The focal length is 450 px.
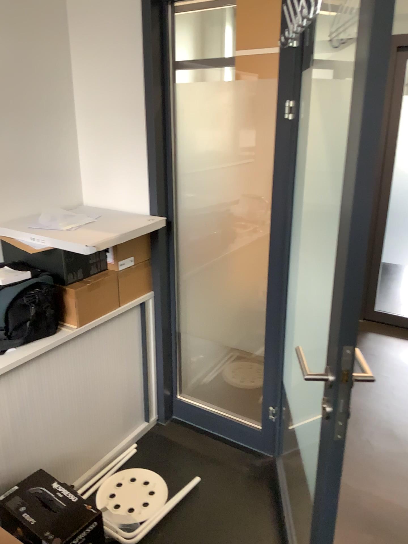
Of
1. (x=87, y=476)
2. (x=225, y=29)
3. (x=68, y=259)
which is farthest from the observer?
(x=225, y=29)

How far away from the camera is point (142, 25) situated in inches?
73.8

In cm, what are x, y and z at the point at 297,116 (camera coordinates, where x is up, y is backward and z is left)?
(57, -170, -36)

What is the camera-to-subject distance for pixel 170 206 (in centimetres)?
217

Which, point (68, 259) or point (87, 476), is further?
point (87, 476)

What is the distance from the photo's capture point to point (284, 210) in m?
1.83

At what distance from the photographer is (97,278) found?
192cm

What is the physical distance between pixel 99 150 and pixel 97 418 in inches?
50.9

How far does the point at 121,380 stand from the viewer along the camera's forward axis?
2.20m

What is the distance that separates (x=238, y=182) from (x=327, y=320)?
1094 mm

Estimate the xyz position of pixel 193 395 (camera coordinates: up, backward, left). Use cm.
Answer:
(-78, -270, 6)

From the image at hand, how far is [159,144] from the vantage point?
2029 millimetres

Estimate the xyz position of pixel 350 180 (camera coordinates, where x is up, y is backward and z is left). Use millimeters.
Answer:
(171, -893, -295)

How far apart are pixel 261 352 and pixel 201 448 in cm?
59

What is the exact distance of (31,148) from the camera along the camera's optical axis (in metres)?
2.03

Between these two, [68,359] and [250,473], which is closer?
[68,359]

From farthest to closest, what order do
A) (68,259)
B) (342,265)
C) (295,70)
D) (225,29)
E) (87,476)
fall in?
1. (225,29)
2. (87,476)
3. (68,259)
4. (295,70)
5. (342,265)

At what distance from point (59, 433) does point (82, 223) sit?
2.98ft

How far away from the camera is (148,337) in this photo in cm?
230

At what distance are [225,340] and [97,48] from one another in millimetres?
1513

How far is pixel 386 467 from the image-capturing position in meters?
2.14

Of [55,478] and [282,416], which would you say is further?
[282,416]

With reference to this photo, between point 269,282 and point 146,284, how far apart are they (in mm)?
620
